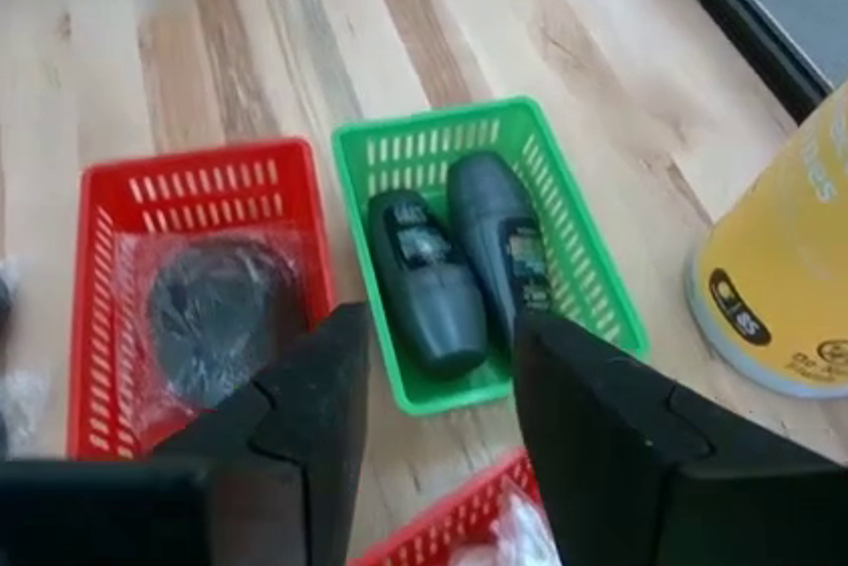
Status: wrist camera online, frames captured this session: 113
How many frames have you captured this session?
113 frames
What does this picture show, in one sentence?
It shows small red and green plastic baskets holding various items on a wooden surface, seen from above between two black gripper fingers.
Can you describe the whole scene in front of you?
Several small plastic baskets sit on a striped wooden surface, including a green one with two dark roll-on style bottles and a red one with a dark round item in clear plastic wrap. A yellow container stands on the right, and part of another red basket with clear plastic in it shows at the bottom. My black gripper fingers reach in from the lower edge.
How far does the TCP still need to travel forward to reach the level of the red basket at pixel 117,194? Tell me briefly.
21.9 centimetres forward.
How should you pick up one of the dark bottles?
Grip it gently but firmly around its smooth, rounded body so it doesn't slip.
